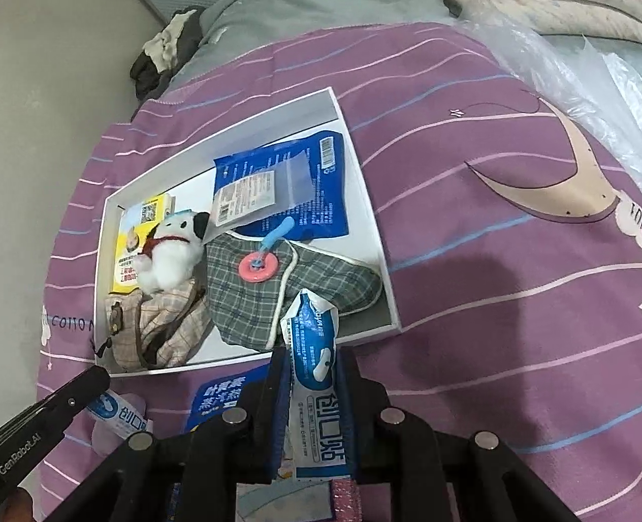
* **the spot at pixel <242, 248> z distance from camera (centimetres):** 20
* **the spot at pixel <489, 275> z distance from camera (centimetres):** 16
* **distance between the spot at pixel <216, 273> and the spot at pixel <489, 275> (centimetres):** 17
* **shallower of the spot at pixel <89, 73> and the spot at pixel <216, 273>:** spot at pixel <216, 273>
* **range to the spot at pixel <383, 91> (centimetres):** 24
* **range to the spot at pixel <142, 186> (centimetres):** 28
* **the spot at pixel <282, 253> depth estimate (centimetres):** 19
